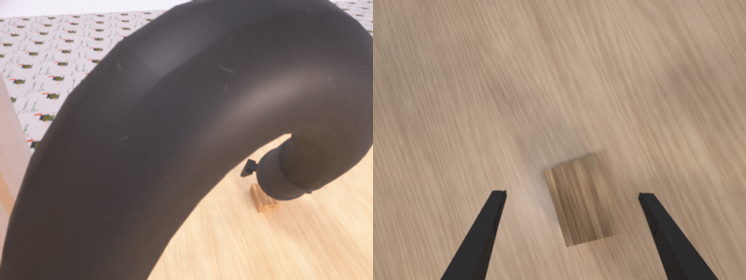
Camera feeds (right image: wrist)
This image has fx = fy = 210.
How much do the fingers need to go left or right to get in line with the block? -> 0.7 centimetres to the right
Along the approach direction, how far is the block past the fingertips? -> 0.9 centimetres
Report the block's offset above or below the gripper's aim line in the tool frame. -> 1.6 centimetres down
